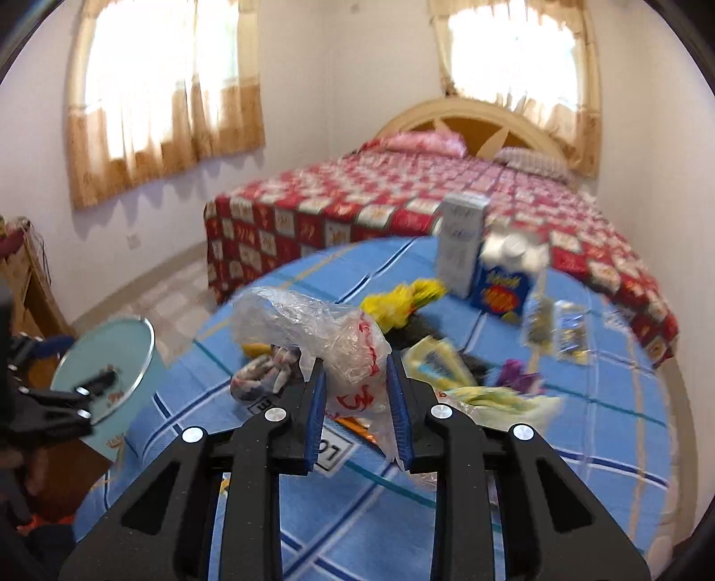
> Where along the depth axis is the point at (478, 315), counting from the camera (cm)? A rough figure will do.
31 centimeters
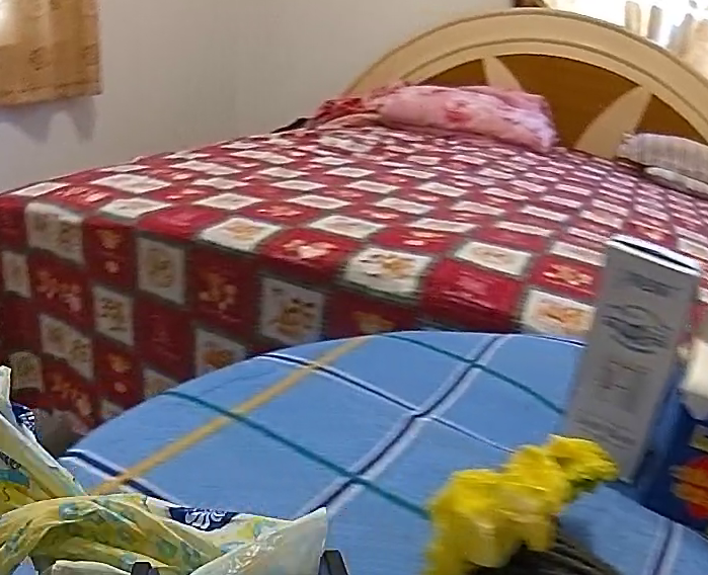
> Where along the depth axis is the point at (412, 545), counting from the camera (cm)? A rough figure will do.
26 centimeters
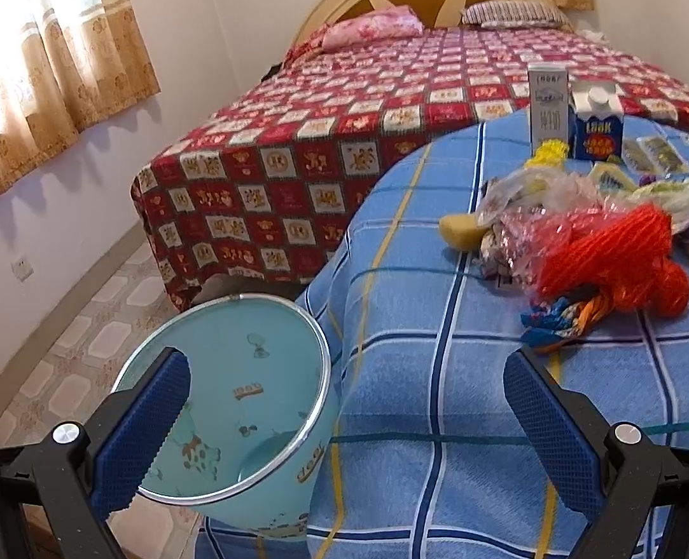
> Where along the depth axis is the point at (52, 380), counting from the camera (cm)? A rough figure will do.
122 centimeters
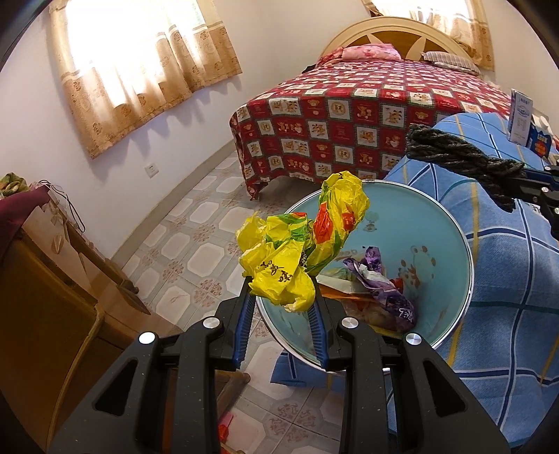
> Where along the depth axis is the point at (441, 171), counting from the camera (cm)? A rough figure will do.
25 centimeters
